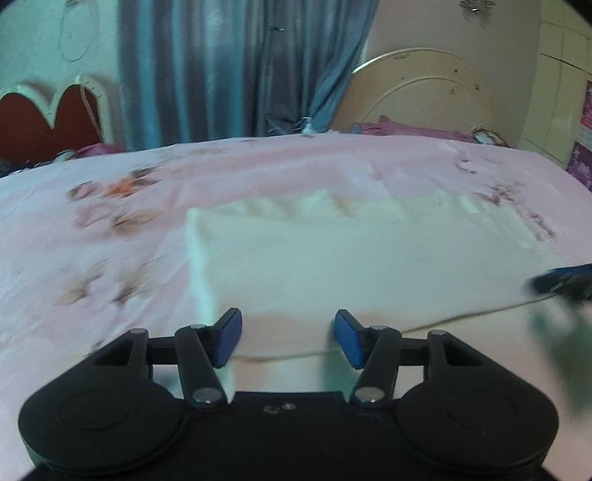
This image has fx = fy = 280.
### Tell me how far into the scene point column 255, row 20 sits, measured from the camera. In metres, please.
From the viewpoint of this photo, point column 255, row 20 is 1.00 m away.

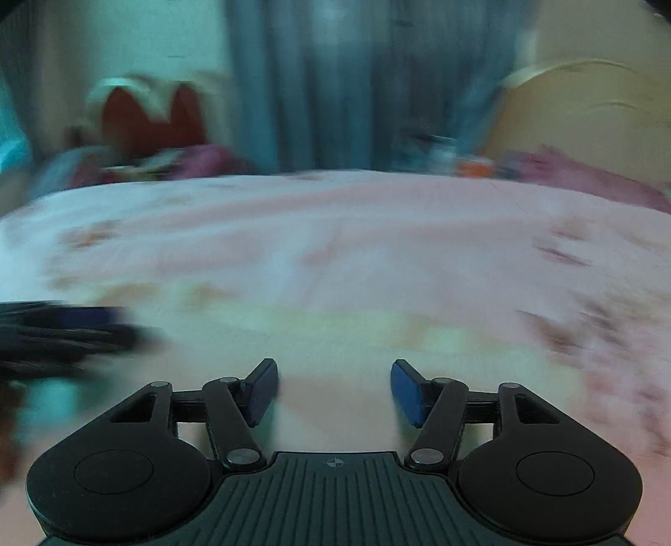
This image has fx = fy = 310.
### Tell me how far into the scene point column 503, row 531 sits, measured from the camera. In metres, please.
From the viewpoint of this photo, point column 503, row 531 is 0.03 m away.

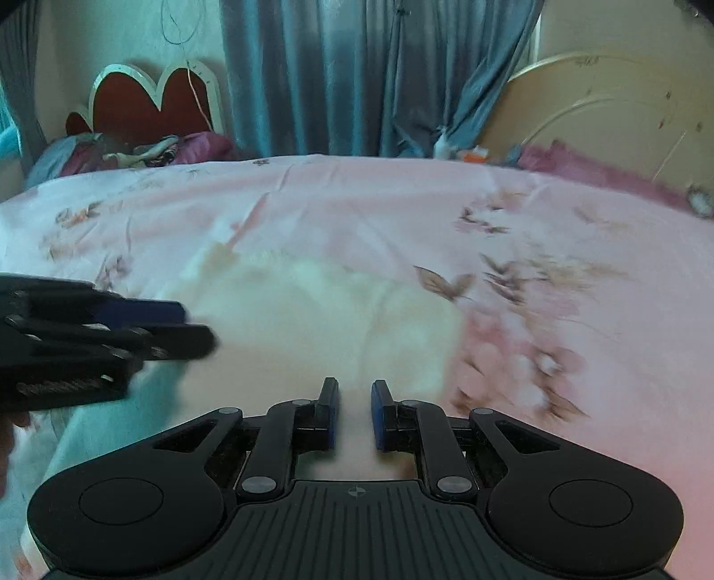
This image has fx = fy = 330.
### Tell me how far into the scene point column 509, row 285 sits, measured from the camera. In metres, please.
From the viewpoint of this photo, point column 509, row 285 is 0.25 m away.

